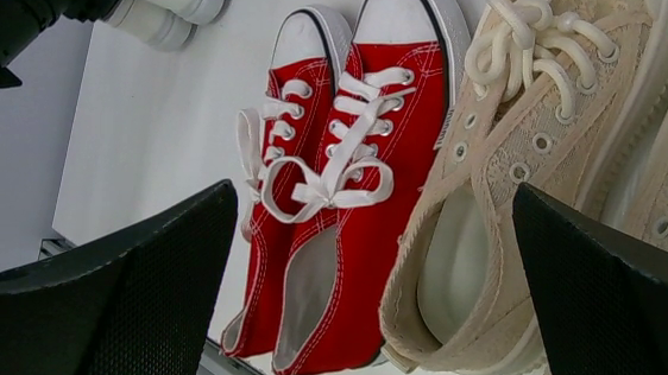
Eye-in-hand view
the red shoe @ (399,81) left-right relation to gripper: Right
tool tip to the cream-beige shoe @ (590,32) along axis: 0.069 m
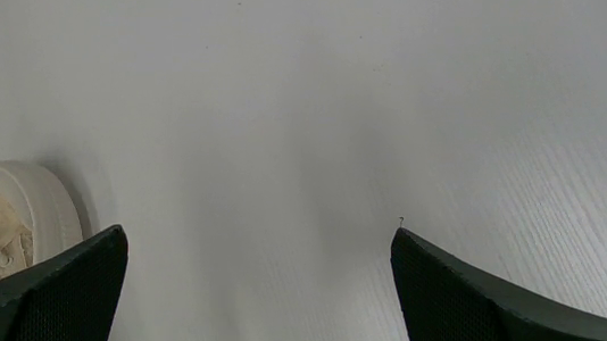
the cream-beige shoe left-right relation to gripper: Left
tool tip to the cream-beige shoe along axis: 0.112 m
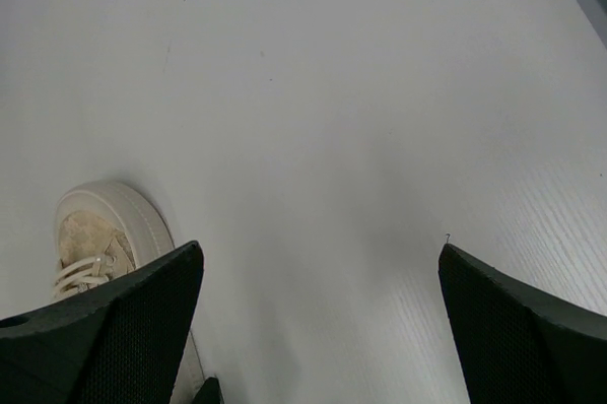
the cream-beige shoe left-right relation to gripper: Left
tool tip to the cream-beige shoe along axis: 0.118 m
